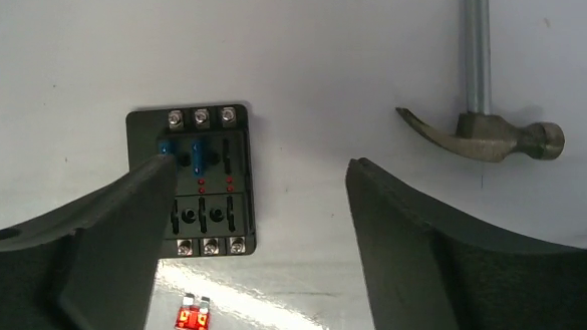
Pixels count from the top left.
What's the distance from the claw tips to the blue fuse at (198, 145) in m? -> 0.062
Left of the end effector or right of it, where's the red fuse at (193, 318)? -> left
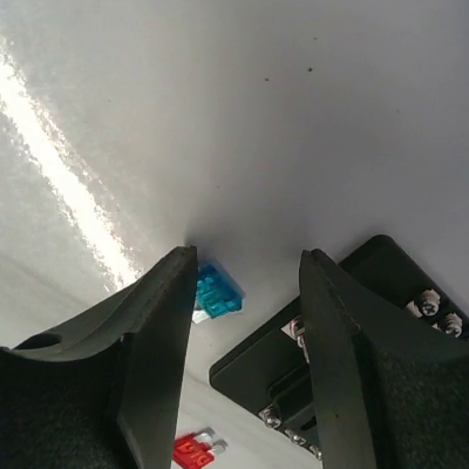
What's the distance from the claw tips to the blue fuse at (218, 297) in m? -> 0.016
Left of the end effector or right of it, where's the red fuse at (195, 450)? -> left
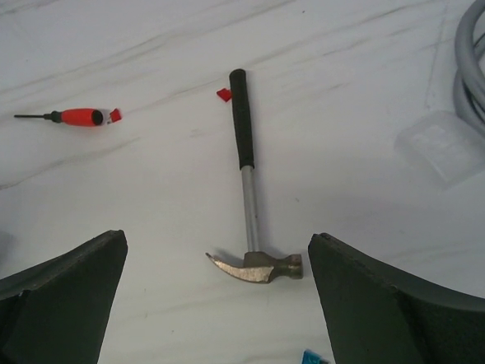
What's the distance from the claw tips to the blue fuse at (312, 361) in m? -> 0.150
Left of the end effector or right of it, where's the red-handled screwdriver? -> left
